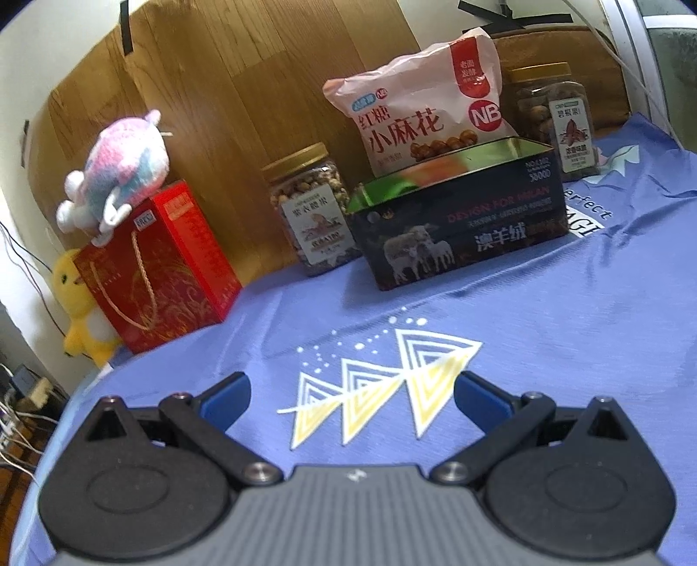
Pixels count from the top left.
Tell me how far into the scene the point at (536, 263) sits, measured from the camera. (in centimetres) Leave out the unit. 23.3
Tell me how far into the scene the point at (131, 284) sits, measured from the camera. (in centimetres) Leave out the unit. 38.1
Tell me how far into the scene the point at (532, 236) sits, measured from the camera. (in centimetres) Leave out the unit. 26.9
